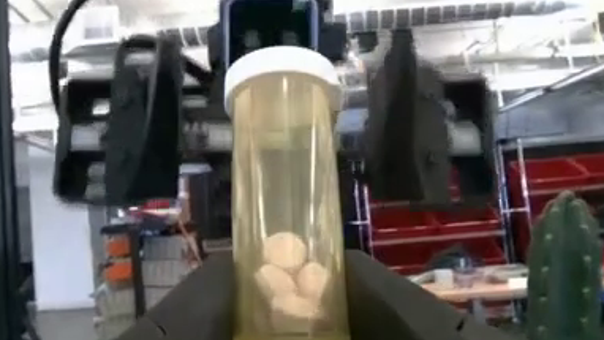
(1) How far into the scene is the yellow bottle at x=283, y=204, counting from the camera in cm? Number only.
Solution: 10
(2) Is the point at x=598, y=29 in excess of 700 cm from the lens? (yes/no)
Solution: no
(3) Compute the depth of the point at x=168, y=24 in camera coordinates. (Unit: cm) Number only.
Solution: 401
(4) How far away does the point at x=449, y=269 sit from the point where this was shot in cm? Number only.
Solution: 273
(5) Checking: how far is the point at x=582, y=326 from my camera right now in cm? Number only.
Solution: 56
(6) What is the depth separation between the point at x=511, y=16 and the point at x=522, y=124, the farther of the two in cm? Number only.
Solution: 77
(7) Checking: how far is the point at x=500, y=30 from my camera right now in cm? Number only.
Solution: 469
(8) Say how far the point at x=598, y=29 is from the point at x=522, y=124. (Unit: cm) Number only.
Solution: 95
